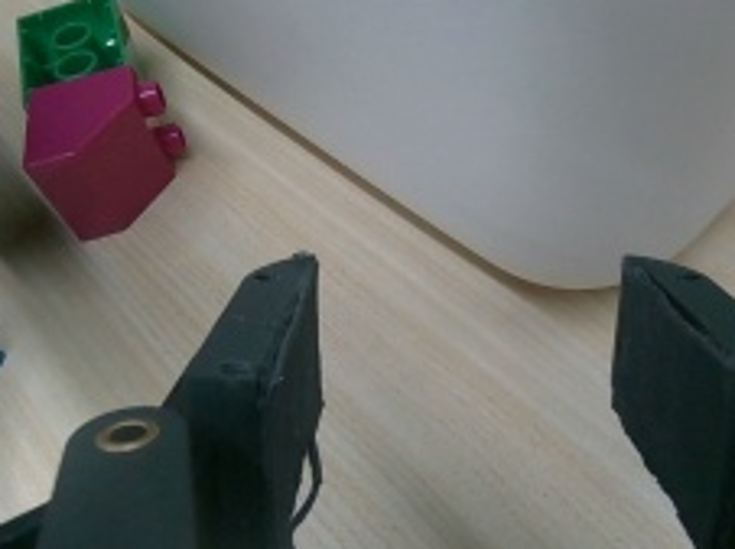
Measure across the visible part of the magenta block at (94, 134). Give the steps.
Actual size ~ 3.9 cm
Opposite edges: (69, 84), (135, 214)
Size in pixels = sqrt((135 - 69)**2 + (214 - 84)**2) = 146 px
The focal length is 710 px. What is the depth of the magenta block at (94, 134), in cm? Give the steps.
Distance from the camera = focal length * actual size / size in pixels = 710 * 3.9 / 146 = 19.0 cm
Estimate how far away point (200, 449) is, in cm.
7.2
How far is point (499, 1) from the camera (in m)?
0.104
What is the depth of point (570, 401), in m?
0.158
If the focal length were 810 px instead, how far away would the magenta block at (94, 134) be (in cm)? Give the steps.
Distance from the camera = focal length * actual size / size in pixels = 810 * 3.9 / 146 = 21.6 cm
